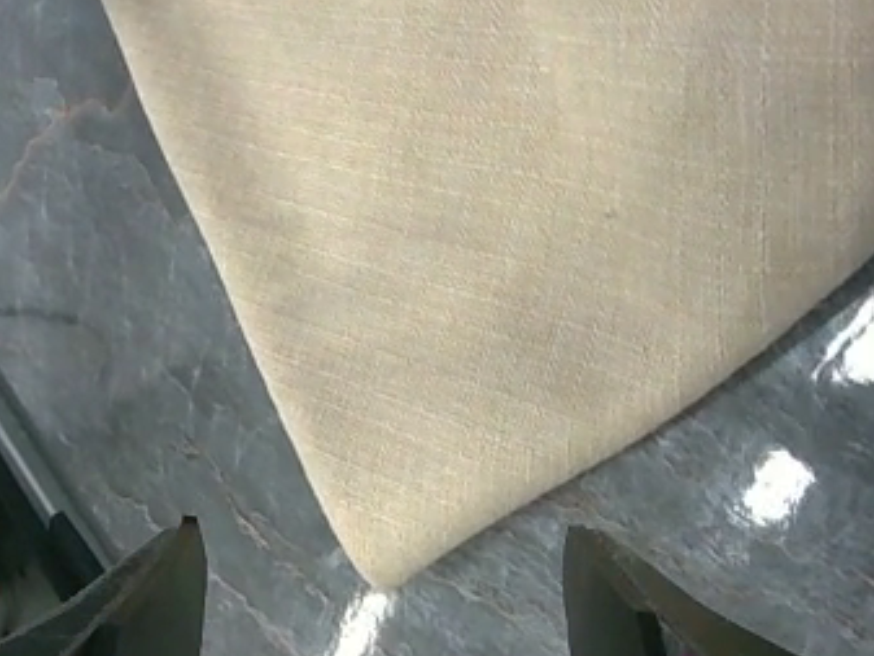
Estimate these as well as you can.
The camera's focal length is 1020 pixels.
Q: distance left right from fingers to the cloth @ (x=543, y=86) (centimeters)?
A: Close to 3.0 centimeters right.
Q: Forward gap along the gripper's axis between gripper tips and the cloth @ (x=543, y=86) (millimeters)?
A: It's 88 millimeters.
